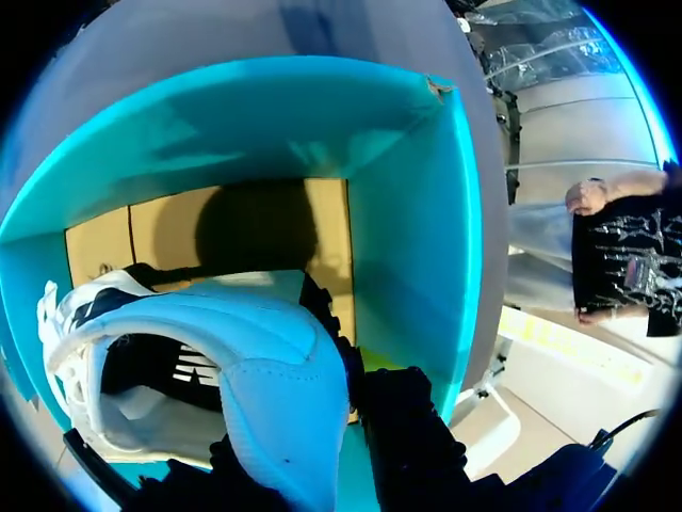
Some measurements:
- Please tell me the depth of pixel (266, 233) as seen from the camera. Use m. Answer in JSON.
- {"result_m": 0.180}
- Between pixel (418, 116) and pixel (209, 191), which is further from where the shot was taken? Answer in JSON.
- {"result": "pixel (209, 191)"}
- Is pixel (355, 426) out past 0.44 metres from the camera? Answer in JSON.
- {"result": false}
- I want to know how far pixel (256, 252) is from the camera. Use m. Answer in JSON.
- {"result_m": 0.180}
